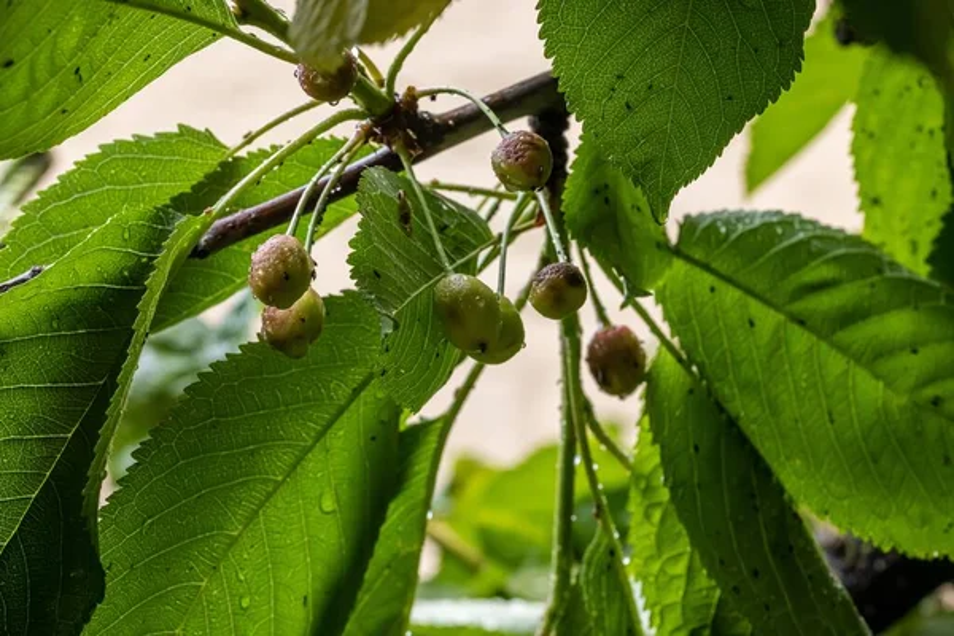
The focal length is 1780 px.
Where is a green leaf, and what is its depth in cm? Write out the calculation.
Position in the image: (406, 274)
Opposite edges: (403, 178), (418, 407)
Span in the image = √((418 − 403)² + (407 − 178)²) = 229 px
Physical span ≈ 4.2 cm
Depth = focal length × physical span ÷ span in the image = 1780 × 4.2 ÷ 229 = 32.6 cm
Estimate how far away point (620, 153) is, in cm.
30.7
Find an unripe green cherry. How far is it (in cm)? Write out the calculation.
Position in the image: (468, 312)
Opposite edges: (449, 274), (487, 350)
Span in the image = √((487 − 449)² + (350 − 274)²) = 85 px
Physical span ≈ 1.5 cm
Depth = focal length × physical span ÷ span in the image = 1780 × 1.5 ÷ 85 = 31.4 cm
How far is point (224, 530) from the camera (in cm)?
36.1
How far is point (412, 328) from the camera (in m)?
0.32
